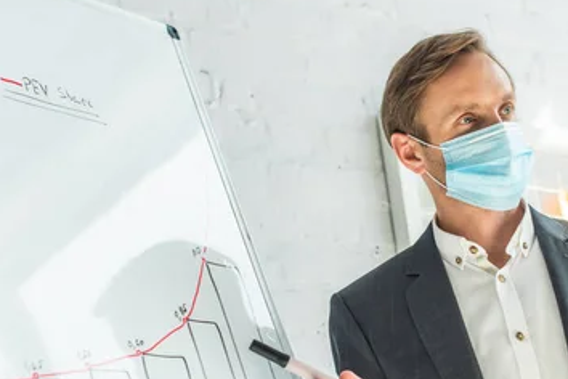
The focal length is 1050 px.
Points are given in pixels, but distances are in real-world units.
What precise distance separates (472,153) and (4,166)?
590 millimetres

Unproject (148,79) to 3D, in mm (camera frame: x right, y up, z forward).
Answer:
(-159, 129, 1255)

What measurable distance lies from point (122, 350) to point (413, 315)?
1.37 feet

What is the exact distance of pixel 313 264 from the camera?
1624 millimetres

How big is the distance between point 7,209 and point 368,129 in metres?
0.85

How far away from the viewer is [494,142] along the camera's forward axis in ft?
4.32

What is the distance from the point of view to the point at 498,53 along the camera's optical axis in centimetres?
202

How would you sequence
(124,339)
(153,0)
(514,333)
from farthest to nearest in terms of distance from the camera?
(153,0) → (514,333) → (124,339)

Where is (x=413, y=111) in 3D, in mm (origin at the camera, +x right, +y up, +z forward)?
(171, 103, 1390)

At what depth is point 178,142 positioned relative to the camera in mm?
1237

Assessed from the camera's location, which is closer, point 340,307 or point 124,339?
point 124,339

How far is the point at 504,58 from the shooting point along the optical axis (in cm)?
203

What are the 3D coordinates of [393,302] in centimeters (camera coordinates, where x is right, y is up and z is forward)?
(14, -14, 133)

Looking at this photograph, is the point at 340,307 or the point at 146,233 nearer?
the point at 146,233

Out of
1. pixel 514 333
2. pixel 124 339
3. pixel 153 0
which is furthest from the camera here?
pixel 153 0

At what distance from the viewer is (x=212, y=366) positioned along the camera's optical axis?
110 cm

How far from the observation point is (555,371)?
1243 mm

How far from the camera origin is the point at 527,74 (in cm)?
205

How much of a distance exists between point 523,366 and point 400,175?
52 centimetres

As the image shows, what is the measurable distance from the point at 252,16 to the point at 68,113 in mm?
624

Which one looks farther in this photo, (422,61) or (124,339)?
(422,61)

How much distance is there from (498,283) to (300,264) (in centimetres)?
40

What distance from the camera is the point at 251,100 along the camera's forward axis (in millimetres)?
1645
